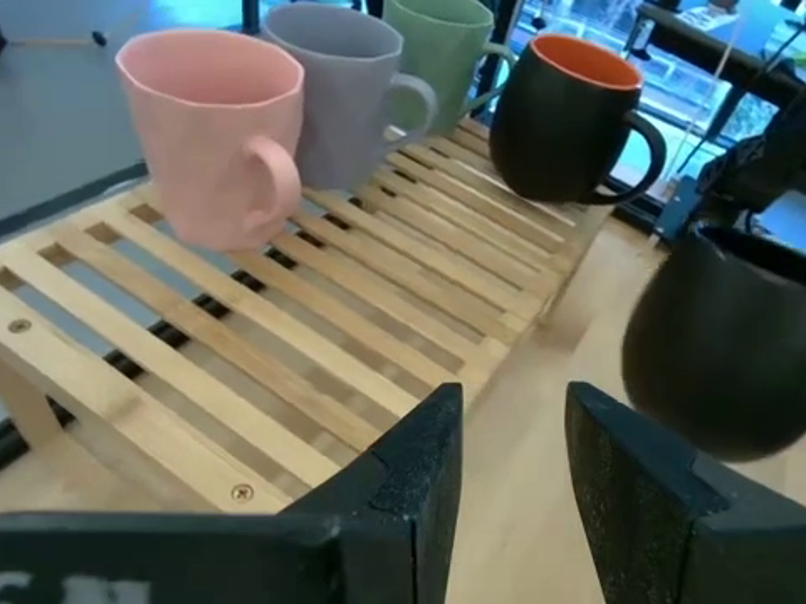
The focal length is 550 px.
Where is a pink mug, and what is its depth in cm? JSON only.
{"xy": [212, 83], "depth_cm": 30.0}
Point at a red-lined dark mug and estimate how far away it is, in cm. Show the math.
Location: (566, 118)
Opposite edges: (576, 199), (582, 40)
Size in the image = √((582 − 576)² + (199 − 40)²) = 159 px
Real size ≈ 11.9 cm
Distance from the camera = focal length × real size ÷ size in the image = 550 × 11.9 ÷ 159 = 41.2 cm
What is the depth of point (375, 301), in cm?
32.6
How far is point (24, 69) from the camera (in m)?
2.068
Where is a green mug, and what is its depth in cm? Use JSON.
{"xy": [444, 26], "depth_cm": 40.1}
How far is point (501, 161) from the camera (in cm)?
42.2
